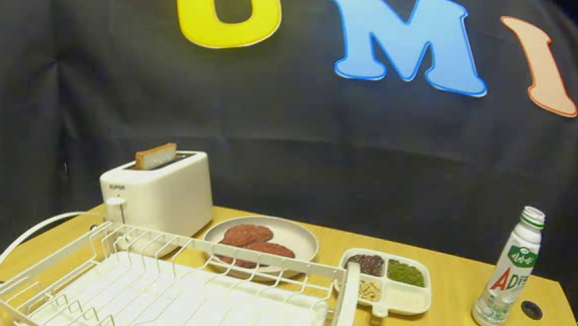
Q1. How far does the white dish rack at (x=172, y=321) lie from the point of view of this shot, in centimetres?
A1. approximately 34 centimetres

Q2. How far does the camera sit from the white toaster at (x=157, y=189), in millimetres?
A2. approximately 478 millimetres

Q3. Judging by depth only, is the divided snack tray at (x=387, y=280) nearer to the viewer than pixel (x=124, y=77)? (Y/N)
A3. Y

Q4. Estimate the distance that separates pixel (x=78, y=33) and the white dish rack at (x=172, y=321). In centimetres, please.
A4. approximately 95 centimetres

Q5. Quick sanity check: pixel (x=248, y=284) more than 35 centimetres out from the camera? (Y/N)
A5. Y

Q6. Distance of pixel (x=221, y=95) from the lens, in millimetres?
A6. approximately 783 millimetres

